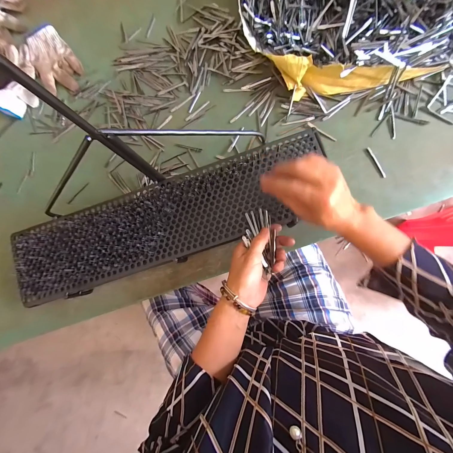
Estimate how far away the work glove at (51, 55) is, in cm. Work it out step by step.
Opposite edges: (30, 34), (76, 91)
True size: about 17.9 cm
Size in the image = sqrt((76 - 30)^2 + (91 - 34)^2) = 73 px
Focal length: about 220 px
Depth = focal length * true size / size in the image = 220 * 17.9 / 73 = 53.9 cm
